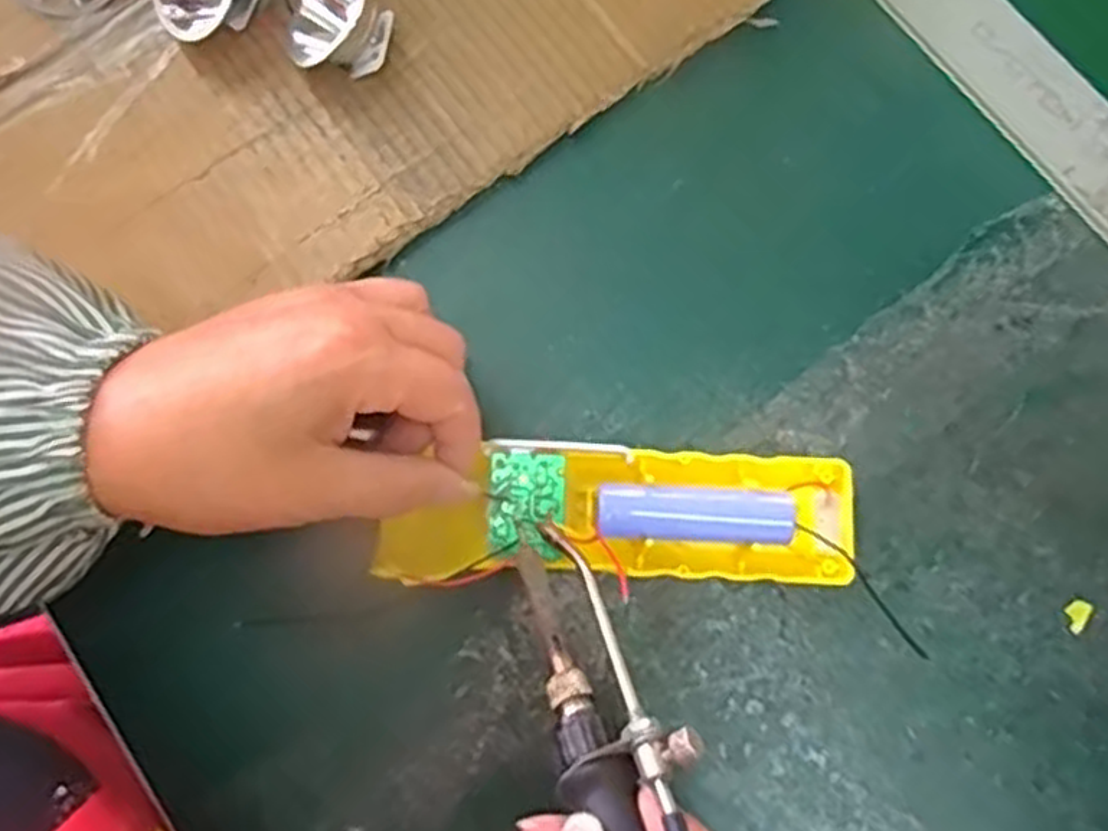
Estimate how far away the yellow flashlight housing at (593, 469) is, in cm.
31.5
